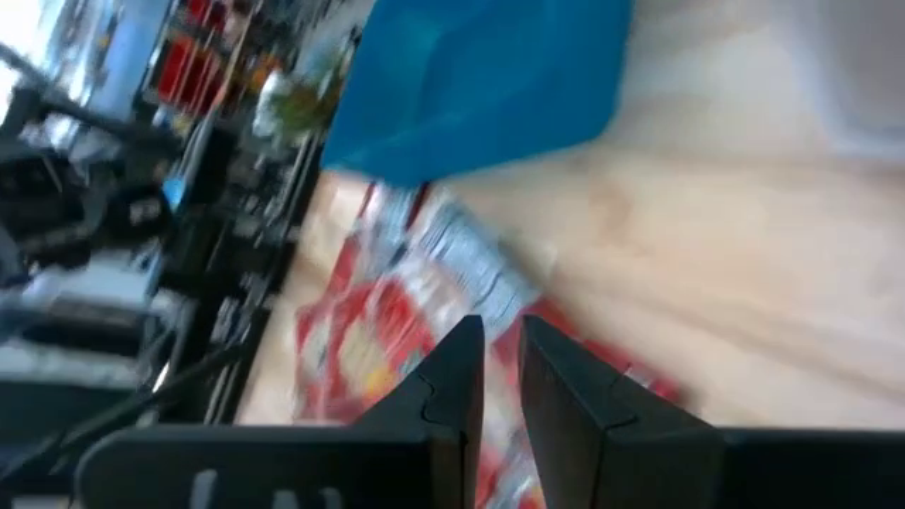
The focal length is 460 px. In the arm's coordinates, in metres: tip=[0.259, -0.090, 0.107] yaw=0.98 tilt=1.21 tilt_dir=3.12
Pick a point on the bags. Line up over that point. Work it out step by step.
Bags: at (382, 325)
Where the gripper would land: (723, 399)
Error right in the picture: about -0.177 m
Error up in the picture: about 0.076 m
Picture right, in the arm's axes = (cos(yaw), sin(yaw)) = (cos(0.98), sin(0.98)) = (0.557, 0.830)
Picture up, in the arm's axes = (-sin(yaw), cos(yaw)) = (-0.830, 0.557)
Move = error right * picture right + error up * picture up = -0.177 * (0.557, 0.830) + 0.076 * (-0.830, 0.557) = (-0.162, -0.105) m
New position = tip + move = (0.259, -0.090) + (-0.162, -0.105) = (0.097, -0.195) m
Distance to move = sqrt((-0.162)^2 + (-0.105)^2) = 0.193 m
Lined up before moving (within 0.02 m)? 0.193 >= 0.02, so no
